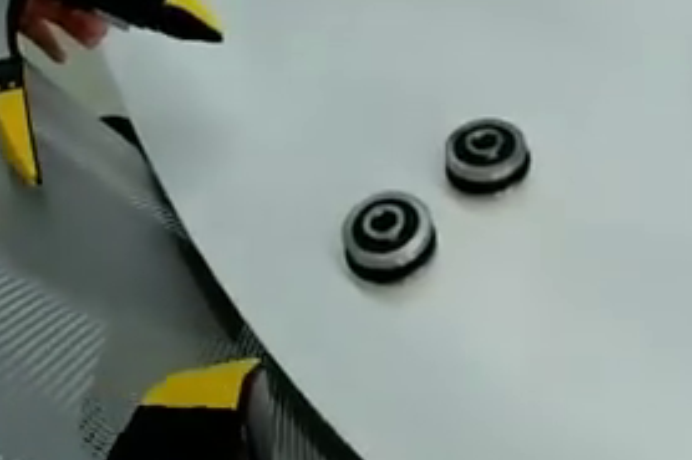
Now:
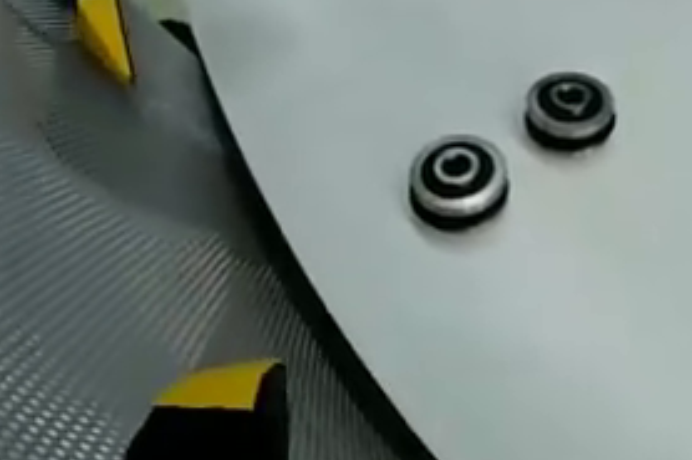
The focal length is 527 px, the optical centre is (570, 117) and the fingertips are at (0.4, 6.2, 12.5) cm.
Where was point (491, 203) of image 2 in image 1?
[420, 252]
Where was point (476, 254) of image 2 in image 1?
[413, 303]
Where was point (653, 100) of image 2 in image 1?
[570, 136]
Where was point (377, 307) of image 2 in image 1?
[326, 361]
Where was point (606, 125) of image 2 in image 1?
[521, 164]
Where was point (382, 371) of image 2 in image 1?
[338, 420]
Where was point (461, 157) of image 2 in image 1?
[388, 213]
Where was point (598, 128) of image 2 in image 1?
[514, 167]
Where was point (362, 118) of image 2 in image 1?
[294, 188]
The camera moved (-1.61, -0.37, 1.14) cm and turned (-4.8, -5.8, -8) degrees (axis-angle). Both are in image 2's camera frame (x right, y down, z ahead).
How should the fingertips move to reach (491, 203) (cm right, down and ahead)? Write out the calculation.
Match in image 1: (420, 252)
Lens distortion: too large to triangulate
Estimated depth ≈ 21.4 cm
Right of the camera = (x − centre x) × depth ÷ focal length = (491 − 570) × 21.4 ÷ 527 = -3.2 cm
Down from the camera = (y − centre y) × depth ÷ focal length = (203 − 117) × 21.4 ÷ 527 = 3.5 cm
Offset = (right, down, depth) − fingertips = (-3.2, 3.5, 21.4) − (0.4, 6.2, 12.5) = (-3.6, -2.7, 8.9) cm
If I closed now, would that point be between the fingertips? no
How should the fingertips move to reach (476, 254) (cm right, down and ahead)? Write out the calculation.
Match in image 1: (413, 303)
Lens distortion: too large to triangulate
Estimated depth ≈ 21.0 cm
Right of the camera ≈ -3.9 cm
Down from the camera ≈ 5.7 cm
Offset = (right, down, depth) − fingertips = (-3.9, 5.7, 21.0) − (0.4, 6.2, 12.5) = (-4.3, -0.5, 8.5) cm
If I closed now, would that point be between the fingertips? no
